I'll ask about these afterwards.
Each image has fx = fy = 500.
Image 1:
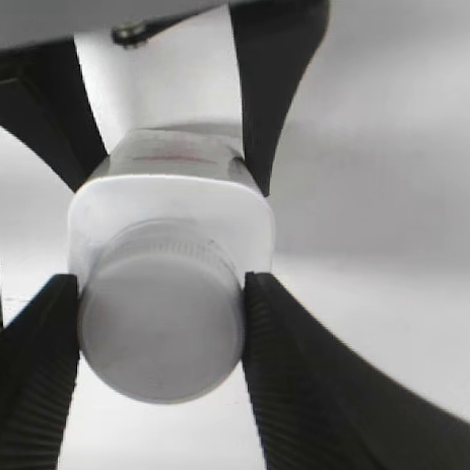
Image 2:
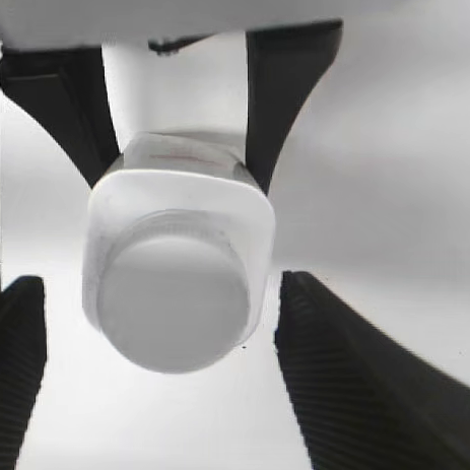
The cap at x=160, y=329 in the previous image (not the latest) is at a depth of 110mm.
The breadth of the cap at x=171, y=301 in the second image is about 37mm.
